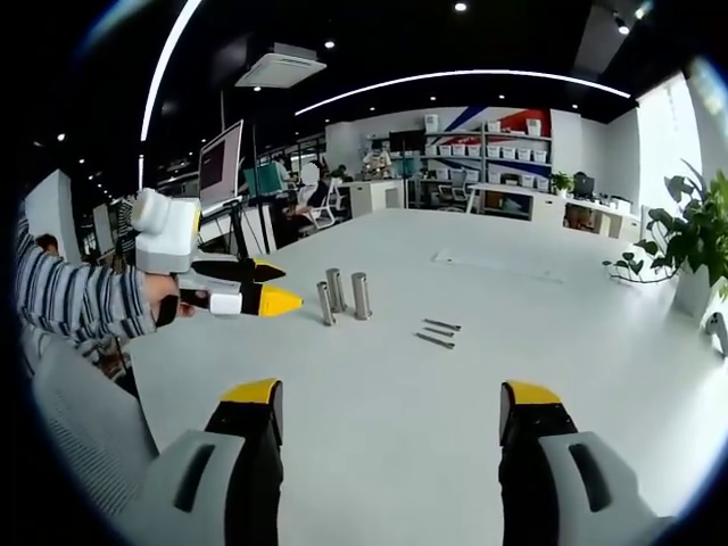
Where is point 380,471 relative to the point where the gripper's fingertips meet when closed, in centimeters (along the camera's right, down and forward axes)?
(-0.3, 9.0, 1.8)

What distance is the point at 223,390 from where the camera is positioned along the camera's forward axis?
0.21m

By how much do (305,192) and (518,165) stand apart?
4185 millimetres

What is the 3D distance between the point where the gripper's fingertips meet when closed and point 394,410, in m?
0.10

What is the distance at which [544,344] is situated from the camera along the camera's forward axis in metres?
0.25

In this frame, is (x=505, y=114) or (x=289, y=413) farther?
(x=505, y=114)

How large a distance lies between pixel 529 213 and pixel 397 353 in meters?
2.96

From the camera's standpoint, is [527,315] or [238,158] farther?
[238,158]

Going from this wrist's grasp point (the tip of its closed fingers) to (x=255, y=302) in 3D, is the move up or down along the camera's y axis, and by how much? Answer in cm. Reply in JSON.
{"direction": "up", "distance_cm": 3.8}

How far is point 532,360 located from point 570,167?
542.7 centimetres

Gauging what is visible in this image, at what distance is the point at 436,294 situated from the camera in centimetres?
38.9

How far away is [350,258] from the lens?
561 mm

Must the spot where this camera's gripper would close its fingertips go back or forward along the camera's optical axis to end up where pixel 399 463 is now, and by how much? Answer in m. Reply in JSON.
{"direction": "forward", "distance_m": 0.023}

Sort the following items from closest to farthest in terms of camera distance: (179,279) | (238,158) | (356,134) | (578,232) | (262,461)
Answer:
1. (262,461)
2. (179,279)
3. (238,158)
4. (578,232)
5. (356,134)

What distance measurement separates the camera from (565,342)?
24.2 cm

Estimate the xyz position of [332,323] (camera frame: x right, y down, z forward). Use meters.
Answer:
(-0.065, 0.064, 0.330)

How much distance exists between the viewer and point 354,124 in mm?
5495

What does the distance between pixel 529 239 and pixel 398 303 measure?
0.55 metres

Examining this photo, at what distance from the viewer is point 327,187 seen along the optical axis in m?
2.58

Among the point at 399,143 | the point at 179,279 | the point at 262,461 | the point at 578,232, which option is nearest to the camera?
the point at 262,461

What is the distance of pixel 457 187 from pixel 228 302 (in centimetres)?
511.3

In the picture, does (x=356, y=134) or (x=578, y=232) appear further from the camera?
(x=356, y=134)

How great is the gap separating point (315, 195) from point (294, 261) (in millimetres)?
2192

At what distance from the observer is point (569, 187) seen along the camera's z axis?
7.223 ft

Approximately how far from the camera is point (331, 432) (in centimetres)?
17.9

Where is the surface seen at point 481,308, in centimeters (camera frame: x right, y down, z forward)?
(15.5, 4.7, 33.9)

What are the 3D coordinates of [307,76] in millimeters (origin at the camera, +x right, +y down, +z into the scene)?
(-1267, -3578, 3006)
